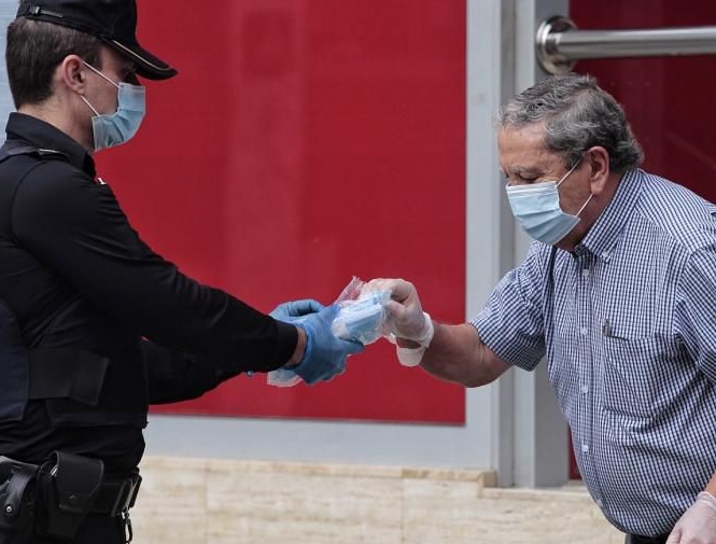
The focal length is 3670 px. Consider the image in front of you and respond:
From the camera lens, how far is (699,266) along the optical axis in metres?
7.12

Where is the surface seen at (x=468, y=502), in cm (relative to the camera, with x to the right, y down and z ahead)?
(33, 70, 1109)

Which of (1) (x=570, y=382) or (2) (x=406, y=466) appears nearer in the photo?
(1) (x=570, y=382)

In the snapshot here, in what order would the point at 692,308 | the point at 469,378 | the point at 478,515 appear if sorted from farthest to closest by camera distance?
the point at 478,515
the point at 469,378
the point at 692,308

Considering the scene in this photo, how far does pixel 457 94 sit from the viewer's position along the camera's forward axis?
1141cm

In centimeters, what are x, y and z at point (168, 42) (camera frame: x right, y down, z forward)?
(-63, -76, 1219)

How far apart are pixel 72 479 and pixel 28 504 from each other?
0.32 feet

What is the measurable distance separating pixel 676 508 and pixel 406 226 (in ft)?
14.0

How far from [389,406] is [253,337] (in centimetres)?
419

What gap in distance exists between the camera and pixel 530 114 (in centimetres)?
753

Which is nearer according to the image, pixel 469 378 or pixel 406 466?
pixel 469 378

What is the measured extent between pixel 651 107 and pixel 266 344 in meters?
5.12

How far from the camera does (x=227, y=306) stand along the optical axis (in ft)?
24.3

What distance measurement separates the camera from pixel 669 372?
23.8 feet

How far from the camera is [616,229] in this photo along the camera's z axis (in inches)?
293

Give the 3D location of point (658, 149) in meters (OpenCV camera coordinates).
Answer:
(1.02, -0.42, 12.46)

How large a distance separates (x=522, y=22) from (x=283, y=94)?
1.00 m

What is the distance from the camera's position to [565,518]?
10.8 metres

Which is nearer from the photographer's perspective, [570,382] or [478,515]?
[570,382]

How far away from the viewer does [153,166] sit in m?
12.3

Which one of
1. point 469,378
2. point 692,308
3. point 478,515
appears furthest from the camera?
point 478,515

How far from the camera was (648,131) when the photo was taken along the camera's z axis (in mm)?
12415

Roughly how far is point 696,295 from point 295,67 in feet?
16.1
